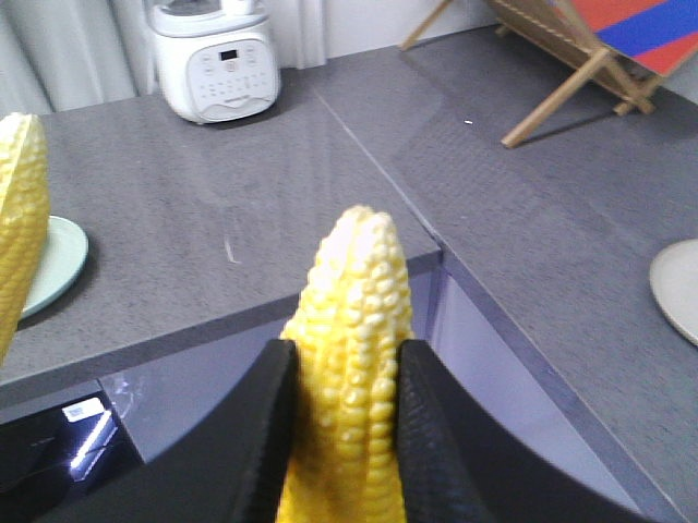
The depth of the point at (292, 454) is 11.2 centimetres.
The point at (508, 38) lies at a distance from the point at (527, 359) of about 88.4 centimetres.
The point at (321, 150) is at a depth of 90.2 centimetres.
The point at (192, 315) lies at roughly 64.2 centimetres from the camera.
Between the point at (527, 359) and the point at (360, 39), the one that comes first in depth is the point at (527, 359).
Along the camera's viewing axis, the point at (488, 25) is 125.1 centimetres out.
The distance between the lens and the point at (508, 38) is 122.4 centimetres.
